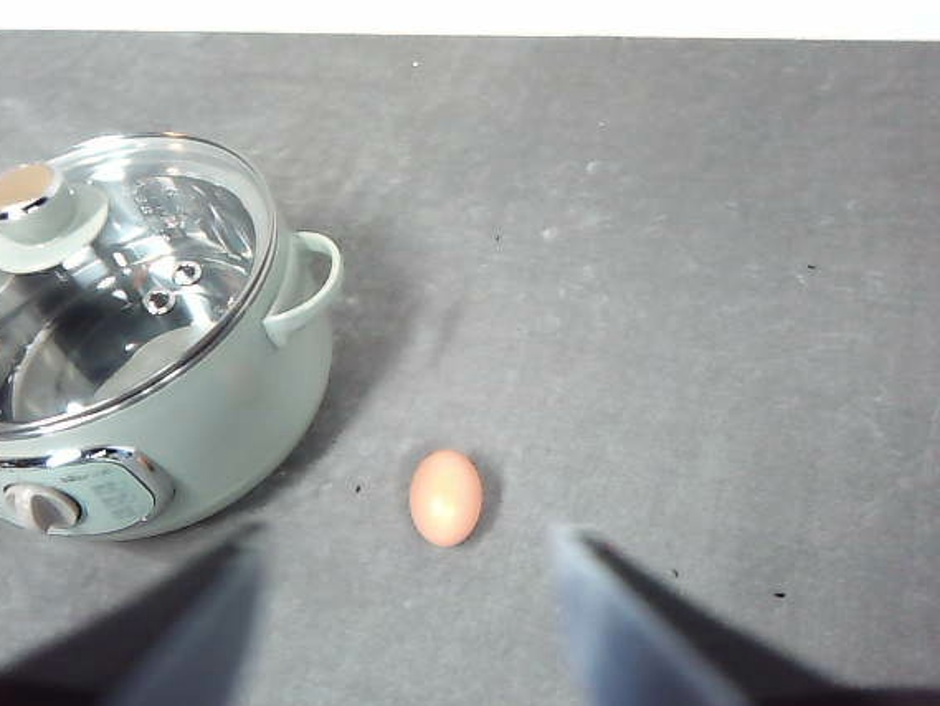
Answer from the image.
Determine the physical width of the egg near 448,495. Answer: 4.4cm
